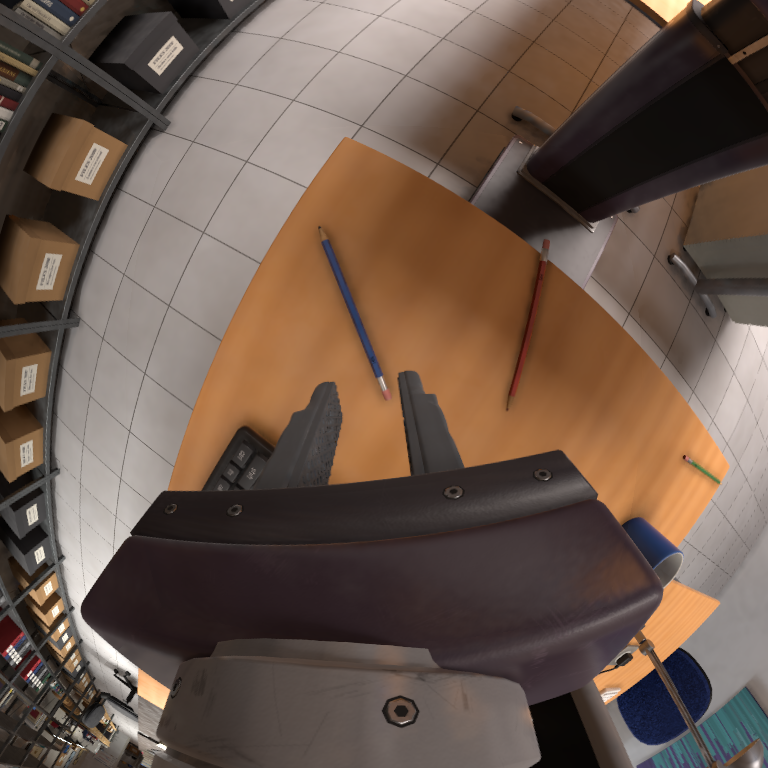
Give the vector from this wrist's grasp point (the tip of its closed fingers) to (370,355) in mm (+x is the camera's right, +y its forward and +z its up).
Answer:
(-4, 111, 33)

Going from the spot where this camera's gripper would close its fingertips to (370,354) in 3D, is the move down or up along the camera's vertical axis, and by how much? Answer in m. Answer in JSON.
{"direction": "up", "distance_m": 0.034}

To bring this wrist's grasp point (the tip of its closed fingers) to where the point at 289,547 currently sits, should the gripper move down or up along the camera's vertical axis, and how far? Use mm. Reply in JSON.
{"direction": "down", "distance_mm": 25}

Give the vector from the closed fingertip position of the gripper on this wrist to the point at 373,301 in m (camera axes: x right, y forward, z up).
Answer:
(-0.001, 0.108, 0.082)

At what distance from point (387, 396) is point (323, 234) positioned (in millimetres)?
161

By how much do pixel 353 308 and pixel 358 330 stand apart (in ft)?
0.067

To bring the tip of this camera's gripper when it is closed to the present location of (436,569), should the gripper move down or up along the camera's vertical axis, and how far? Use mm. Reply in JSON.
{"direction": "down", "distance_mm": 23}

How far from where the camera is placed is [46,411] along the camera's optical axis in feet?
3.288

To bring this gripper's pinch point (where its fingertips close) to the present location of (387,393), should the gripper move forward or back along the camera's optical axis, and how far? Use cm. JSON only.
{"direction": "forward", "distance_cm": 11.8}

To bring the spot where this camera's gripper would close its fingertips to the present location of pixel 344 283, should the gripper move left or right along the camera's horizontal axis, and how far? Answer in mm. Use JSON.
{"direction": "left", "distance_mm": 27}

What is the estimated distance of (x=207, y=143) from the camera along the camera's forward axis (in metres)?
0.890

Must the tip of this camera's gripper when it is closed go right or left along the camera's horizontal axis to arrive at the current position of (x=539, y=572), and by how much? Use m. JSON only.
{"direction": "right", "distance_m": 0.033}

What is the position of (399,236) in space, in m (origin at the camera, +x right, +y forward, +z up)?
(0.014, 0.280, 0.135)

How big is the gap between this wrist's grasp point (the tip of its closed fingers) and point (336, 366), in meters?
0.128

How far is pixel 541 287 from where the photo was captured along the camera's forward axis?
28.1cm

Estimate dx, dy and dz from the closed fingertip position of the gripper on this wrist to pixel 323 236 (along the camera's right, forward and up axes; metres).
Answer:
(-0.047, 0.089, 0.141)

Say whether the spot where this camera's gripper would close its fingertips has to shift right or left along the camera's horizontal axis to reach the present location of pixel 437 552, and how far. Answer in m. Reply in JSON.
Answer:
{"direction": "right", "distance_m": 0.017}

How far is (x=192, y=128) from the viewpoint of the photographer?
87.0 centimetres

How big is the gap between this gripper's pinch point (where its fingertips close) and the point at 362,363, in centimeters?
12.3
